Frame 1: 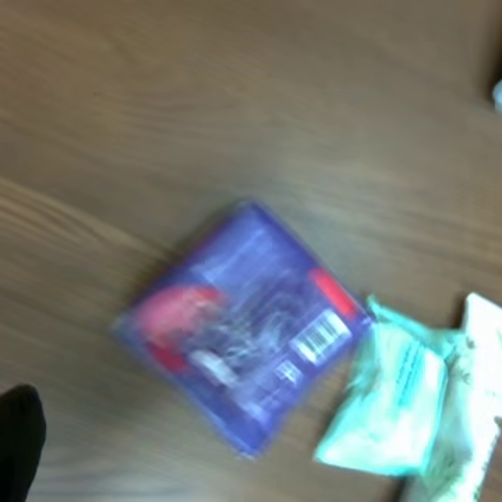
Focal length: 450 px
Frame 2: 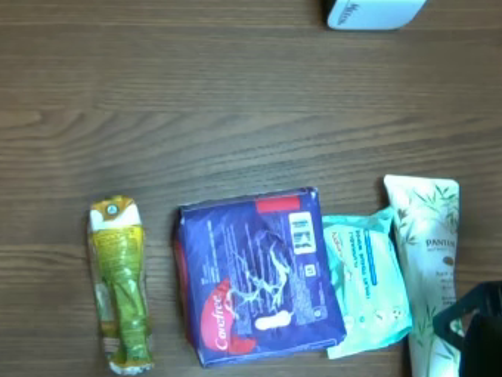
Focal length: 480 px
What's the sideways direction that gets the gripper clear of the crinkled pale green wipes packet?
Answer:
left
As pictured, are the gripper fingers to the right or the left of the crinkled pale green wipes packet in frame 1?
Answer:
left
